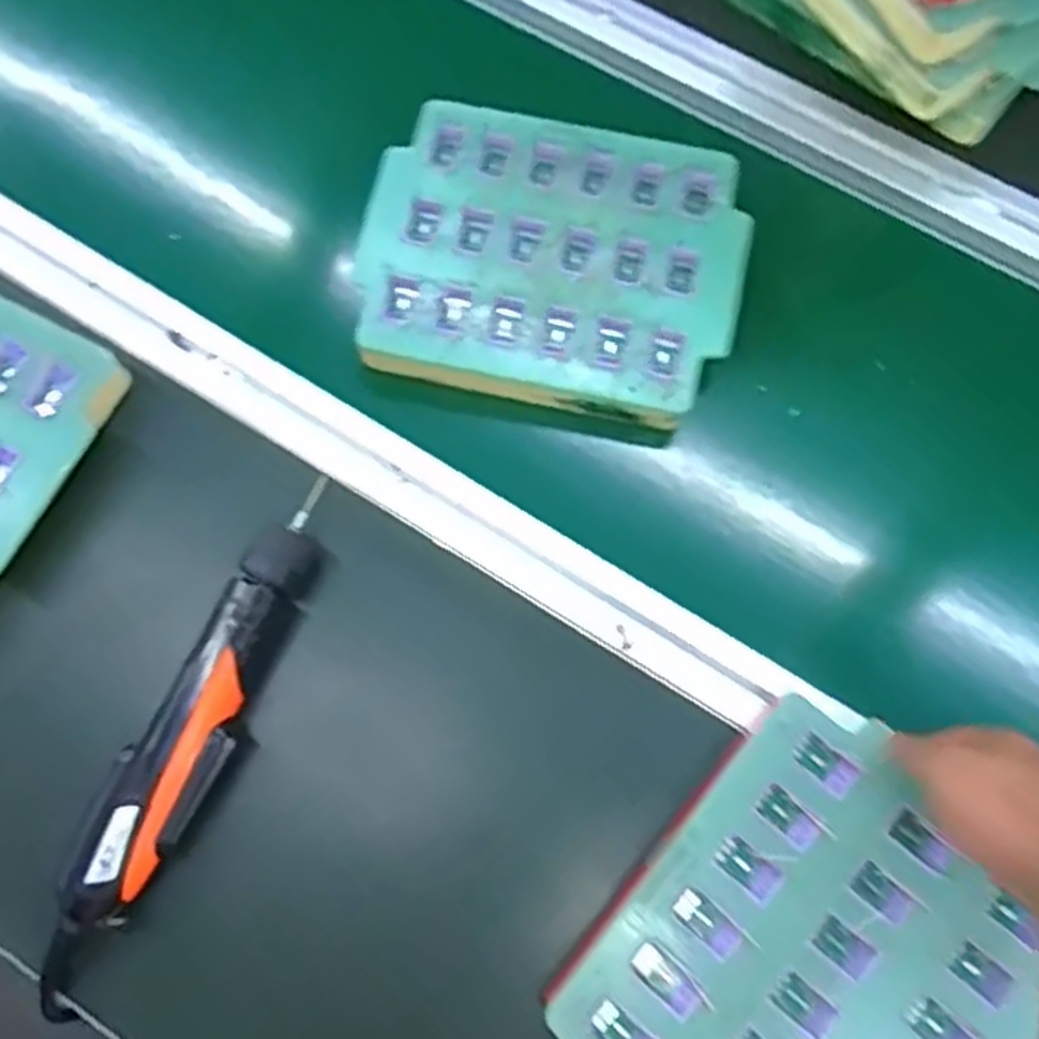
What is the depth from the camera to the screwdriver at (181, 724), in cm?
47.8
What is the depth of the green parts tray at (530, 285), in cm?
56.8
